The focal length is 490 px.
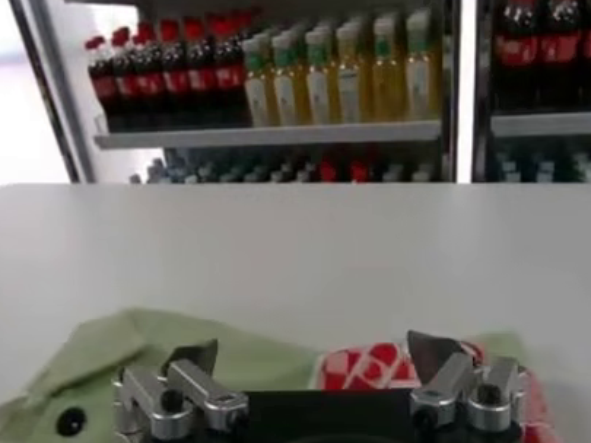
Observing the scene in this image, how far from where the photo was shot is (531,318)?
31.0 cm

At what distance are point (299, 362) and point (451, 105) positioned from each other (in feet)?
2.36

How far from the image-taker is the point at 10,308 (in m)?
0.41

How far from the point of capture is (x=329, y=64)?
1.05 meters

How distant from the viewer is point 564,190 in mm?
468

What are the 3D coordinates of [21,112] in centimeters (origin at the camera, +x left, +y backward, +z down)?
(124.5, -222.6, -49.0)

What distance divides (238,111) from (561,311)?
0.96 metres

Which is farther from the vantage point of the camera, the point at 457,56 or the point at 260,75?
the point at 260,75

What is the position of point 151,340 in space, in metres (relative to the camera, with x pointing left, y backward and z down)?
(0.101, -0.337, 0.084)

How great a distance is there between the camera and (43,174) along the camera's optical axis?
2.34m

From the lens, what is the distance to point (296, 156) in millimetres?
1353

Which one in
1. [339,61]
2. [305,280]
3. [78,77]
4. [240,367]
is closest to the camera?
[240,367]

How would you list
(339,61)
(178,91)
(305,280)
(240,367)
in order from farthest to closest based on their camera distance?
(178,91) > (339,61) > (305,280) > (240,367)

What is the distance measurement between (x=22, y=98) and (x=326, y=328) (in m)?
2.32

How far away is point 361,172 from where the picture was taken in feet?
3.63

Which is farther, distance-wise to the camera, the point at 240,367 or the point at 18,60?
the point at 18,60

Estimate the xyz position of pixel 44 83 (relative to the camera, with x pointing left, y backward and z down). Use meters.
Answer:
(0.605, -1.185, -0.331)

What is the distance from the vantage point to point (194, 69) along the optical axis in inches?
44.86

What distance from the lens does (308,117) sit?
3.633 ft

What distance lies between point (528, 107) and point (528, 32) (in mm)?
139

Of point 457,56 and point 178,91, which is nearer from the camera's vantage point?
point 457,56

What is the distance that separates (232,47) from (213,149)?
1.227 ft

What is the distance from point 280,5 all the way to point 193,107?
0.40m
